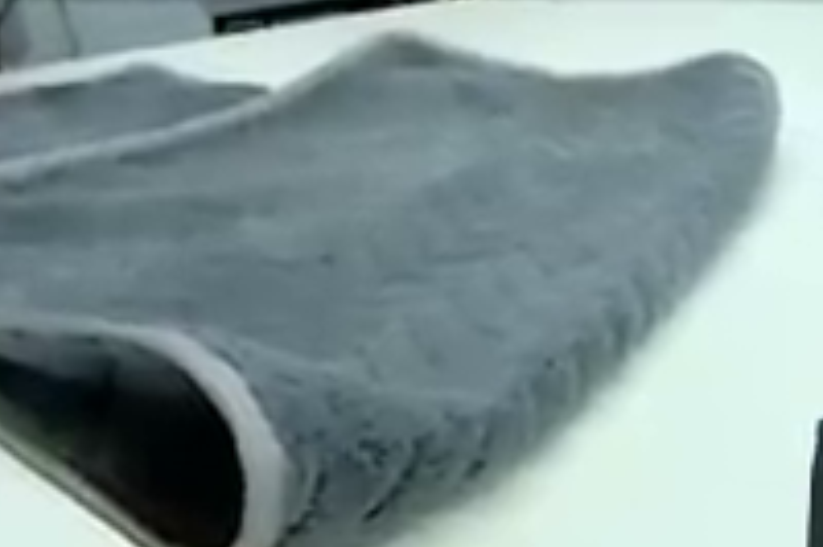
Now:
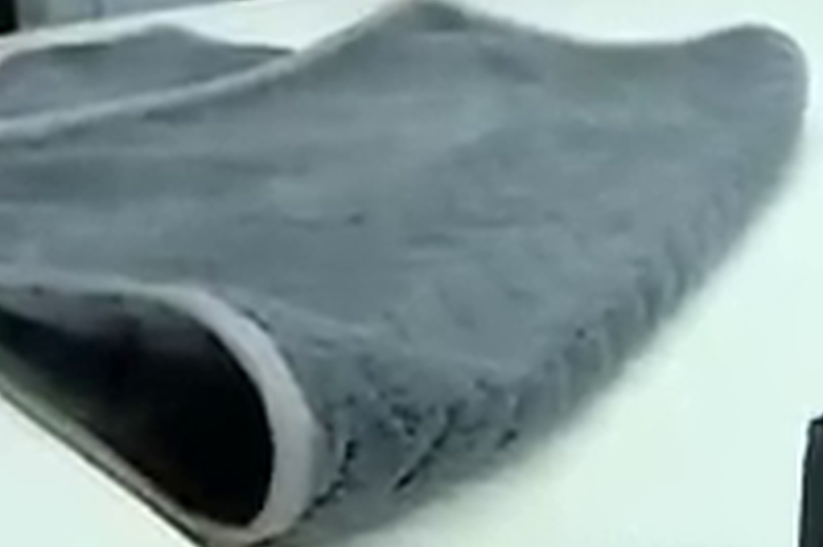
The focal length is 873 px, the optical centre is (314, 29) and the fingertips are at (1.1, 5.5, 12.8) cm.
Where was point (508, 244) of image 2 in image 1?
[477, 279]
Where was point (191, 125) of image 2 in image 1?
[166, 167]
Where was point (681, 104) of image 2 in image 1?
[653, 132]
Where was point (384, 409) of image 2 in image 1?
[352, 442]
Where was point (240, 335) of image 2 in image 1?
[212, 373]
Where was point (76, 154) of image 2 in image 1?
[53, 197]
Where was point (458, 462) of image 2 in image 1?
[428, 492]
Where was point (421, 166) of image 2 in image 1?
[394, 203]
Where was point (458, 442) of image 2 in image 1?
[427, 472]
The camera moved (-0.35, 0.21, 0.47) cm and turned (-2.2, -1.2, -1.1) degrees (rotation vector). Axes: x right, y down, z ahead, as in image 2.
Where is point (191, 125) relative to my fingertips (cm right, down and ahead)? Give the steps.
Same point in image 1: (166, 167)
Lens distortion: small
Corrected for the turn = (166, 167) rotated by (2.2, 1.2, 1.1) degrees = (183, 130)
Parallax in x = 183 - 191 = -8 px, too small to triangulate
Depth by eye ≈ 33.9 cm
Right of the camera = (x - centre x) × depth / focal length = (191 - 314) × 33.9 / 873 = -4.8 cm
Down from the camera = (y - centre y) × depth / focal length = (125 - 29) × 33.9 / 873 = 3.7 cm
Offset = (right, down, depth) - fingertips = (-4.8, 3.7, 33.9) - (1.1, 5.5, 12.8) = (-5.9, -1.8, 21.1) cm
Would closing now pinch that exact spot? no
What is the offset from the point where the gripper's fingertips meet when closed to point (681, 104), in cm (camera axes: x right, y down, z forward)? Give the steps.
Same point in image 1: (653, 132)
Lens distortion: too large to triangulate
Depth by eye ≈ 33.8 cm
Right of the camera ≈ 15.1 cm
Down from the camera ≈ 3.1 cm
Offset = (right, down, depth) - fingertips = (15.1, 3.1, 33.8) - (1.1, 5.5, 12.8) = (14.0, -2.4, 21.0) cm
Would closing now pinch that exact spot? no
